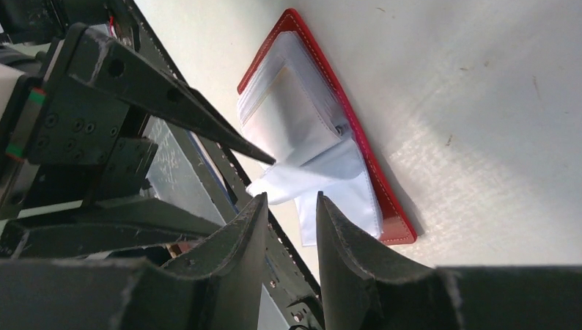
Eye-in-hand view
Query: Which of the surface at (244,81) or the surface at (555,3) is the shorter distance from the camera?
Result: The closer one is the surface at (555,3).
Query: Work out which of the surface at (525,174) and the surface at (173,262) is closer to the camera.
Result: The nearer one is the surface at (173,262).
Query: closer to camera: the surface at (458,166) or the surface at (89,193)?
Result: Going with the surface at (458,166).
Query: How far into the scene is the surface at (220,215), counting from the camera?
Result: It's 0.448 m away.
Query: how far between the surface at (220,215) and the surface at (244,81)
Result: I get 0.236 m.
Query: Measure the surface at (173,262) to the surface at (555,3), straight line.
Result: Around 0.140 m, point to point.
